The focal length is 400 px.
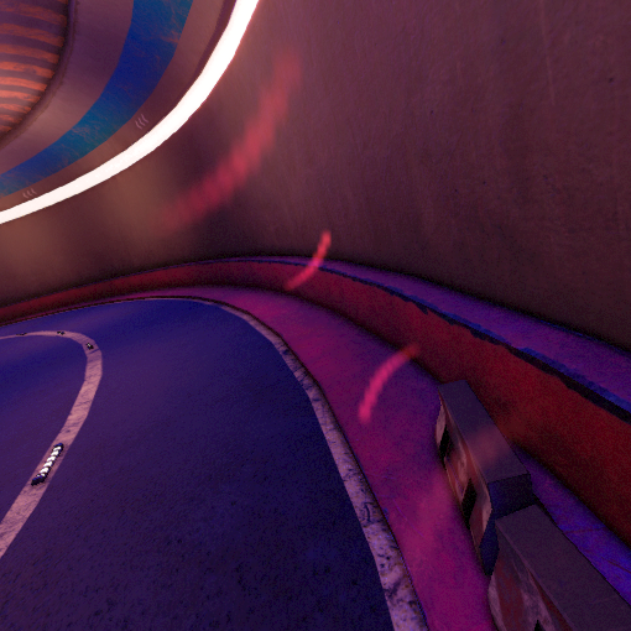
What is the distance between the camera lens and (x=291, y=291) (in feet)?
46.5

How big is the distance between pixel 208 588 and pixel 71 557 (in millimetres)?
2197

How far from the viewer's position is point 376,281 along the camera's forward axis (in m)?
7.45

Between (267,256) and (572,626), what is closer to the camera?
(572,626)

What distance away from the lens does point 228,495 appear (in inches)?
204

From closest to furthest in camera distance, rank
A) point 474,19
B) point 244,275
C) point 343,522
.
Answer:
point 474,19
point 343,522
point 244,275

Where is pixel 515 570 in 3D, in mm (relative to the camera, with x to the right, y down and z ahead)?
(1239, 1577, 2373)

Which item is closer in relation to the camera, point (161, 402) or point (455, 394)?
point (455, 394)

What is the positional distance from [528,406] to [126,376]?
10500 millimetres

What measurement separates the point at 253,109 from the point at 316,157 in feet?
14.1

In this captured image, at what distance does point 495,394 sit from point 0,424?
38.9 ft

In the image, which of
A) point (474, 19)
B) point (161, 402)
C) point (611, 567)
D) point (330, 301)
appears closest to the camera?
point (611, 567)

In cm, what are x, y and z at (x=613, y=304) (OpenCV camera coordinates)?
(242, -9, 304)

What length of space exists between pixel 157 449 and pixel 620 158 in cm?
721

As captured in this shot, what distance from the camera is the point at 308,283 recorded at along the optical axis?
39.5 ft

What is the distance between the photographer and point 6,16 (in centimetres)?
1490

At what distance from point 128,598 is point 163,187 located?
73.5ft

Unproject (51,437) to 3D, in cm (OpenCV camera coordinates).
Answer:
(-554, 257, 880)

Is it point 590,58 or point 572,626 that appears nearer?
point 572,626

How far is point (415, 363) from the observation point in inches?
263

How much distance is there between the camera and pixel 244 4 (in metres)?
10.7

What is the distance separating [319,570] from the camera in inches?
147

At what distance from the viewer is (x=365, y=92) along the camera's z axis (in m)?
6.37
